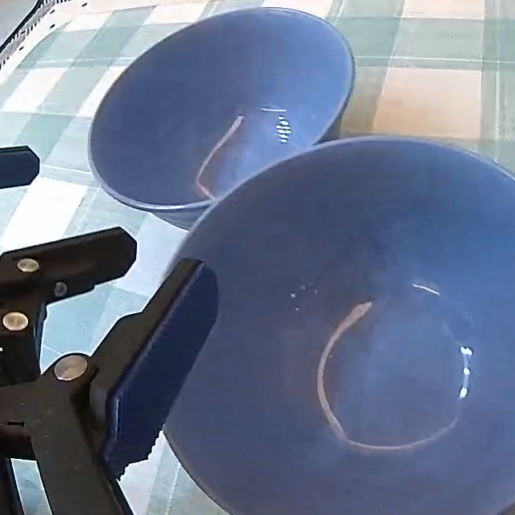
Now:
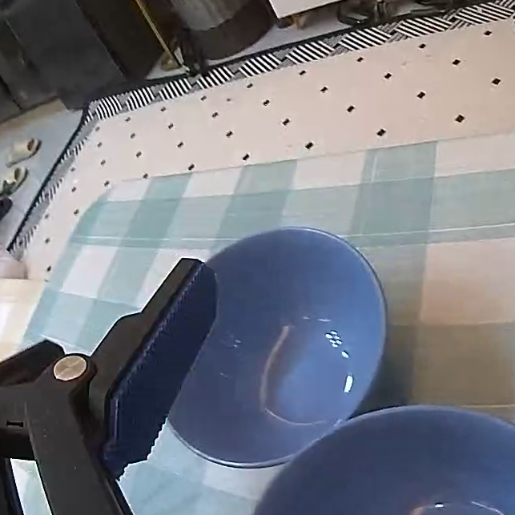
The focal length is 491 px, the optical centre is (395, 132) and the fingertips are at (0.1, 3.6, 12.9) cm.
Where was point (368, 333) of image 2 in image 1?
[325, 106]
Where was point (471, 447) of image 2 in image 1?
[436, 190]
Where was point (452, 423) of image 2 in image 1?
[419, 158]
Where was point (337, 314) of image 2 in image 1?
[292, 102]
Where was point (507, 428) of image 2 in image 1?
[478, 163]
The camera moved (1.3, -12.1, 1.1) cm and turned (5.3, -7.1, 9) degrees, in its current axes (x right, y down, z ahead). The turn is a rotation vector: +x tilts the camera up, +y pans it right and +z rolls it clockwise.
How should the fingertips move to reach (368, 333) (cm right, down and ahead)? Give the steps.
Same point in image 1: (325, 106)
Lens distortion: too large to triangulate
Depth: about 31.7 cm
Right of the camera: about -1.8 cm
Down from the camera: about 13.8 cm
Offset = (right, down, depth) - fingertips = (-1.8, 13.8, 31.7) - (0.1, 3.6, 12.9) = (-1.9, 10.2, 18.8) cm
Would the fingertips close on that exact spot? no
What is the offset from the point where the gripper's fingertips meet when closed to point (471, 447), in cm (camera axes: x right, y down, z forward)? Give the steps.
Same point in image 1: (436, 190)
Lens distortion: too large to triangulate
Depth: about 22.6 cm
Right of the camera: about 4.1 cm
Down from the camera: about 17.2 cm
Offset = (right, down, depth) - fingertips = (4.1, 17.2, 22.6) - (0.1, 3.6, 12.9) = (4.0, 13.6, 9.7) cm
Would the fingertips close on that exact spot? no
